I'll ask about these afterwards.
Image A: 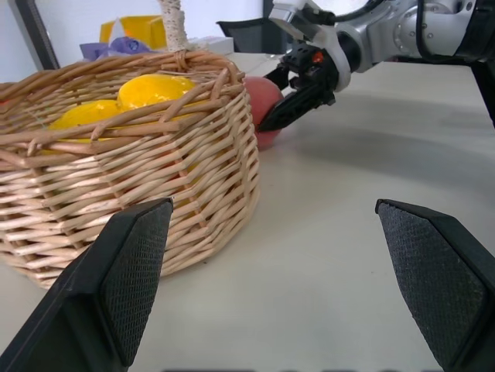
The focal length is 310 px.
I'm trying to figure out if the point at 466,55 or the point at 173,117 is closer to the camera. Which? point at 173,117
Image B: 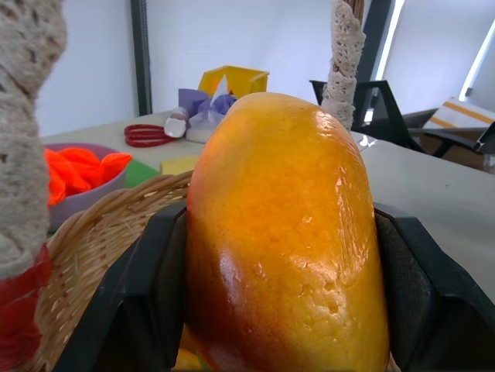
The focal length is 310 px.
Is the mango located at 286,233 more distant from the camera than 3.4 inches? No.
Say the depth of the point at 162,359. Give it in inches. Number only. 2.6
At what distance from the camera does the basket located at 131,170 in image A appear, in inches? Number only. 6.0
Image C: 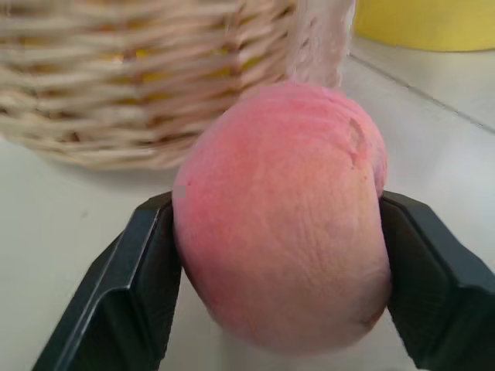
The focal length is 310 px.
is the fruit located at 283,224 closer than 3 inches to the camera Yes.
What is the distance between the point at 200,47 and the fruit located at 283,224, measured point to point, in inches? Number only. 2.7
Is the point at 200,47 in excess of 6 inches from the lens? No.
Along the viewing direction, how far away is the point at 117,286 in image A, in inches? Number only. 2.6
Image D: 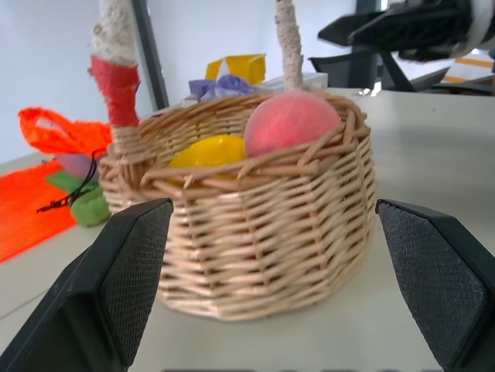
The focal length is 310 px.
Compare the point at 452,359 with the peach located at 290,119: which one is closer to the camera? point at 452,359
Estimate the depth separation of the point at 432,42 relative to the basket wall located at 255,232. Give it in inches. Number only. 2.5
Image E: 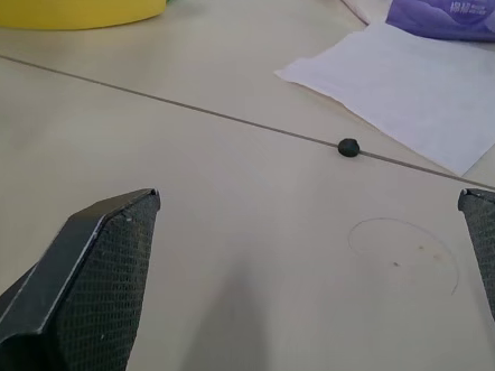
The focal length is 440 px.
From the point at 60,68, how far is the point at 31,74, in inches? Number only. 0.6
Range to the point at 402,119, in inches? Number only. 9.4
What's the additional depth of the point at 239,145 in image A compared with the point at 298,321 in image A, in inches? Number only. 1.3
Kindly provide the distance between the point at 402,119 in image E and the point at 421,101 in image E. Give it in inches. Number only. 1.2
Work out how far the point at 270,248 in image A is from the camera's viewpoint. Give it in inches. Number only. 8.3
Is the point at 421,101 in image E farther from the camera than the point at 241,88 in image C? Yes.
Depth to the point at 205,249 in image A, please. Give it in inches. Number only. 7.8
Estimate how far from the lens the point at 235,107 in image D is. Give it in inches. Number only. 12.7
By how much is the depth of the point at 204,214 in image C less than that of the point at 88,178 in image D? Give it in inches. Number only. 10.9
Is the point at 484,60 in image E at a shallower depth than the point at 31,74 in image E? No.
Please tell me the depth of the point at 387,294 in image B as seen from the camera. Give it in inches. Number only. 2.9
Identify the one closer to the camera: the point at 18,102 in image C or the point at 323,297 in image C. point at 323,297 in image C
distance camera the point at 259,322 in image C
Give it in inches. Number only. 2.6
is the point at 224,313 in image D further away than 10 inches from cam No.
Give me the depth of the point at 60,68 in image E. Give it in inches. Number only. 9.5
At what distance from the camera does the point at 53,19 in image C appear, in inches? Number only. 3.5
